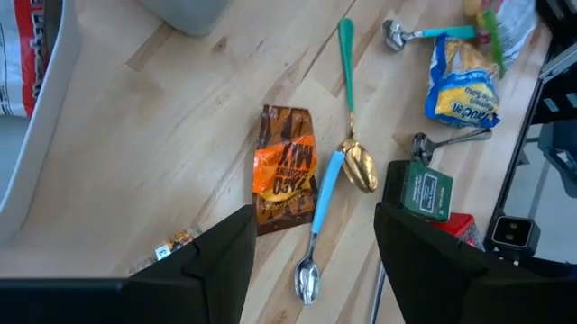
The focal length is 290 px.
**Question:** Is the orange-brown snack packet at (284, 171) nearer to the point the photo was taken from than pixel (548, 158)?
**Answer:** Yes

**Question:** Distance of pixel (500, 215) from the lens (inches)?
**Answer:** 17.2 in

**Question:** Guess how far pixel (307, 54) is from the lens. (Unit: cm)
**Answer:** 31.5 cm

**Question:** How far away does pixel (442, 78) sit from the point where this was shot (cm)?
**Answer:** 35.6 cm

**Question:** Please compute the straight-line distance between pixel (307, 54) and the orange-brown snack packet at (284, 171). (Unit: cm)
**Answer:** 13.5 cm

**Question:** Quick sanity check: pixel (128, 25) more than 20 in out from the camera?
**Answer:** No

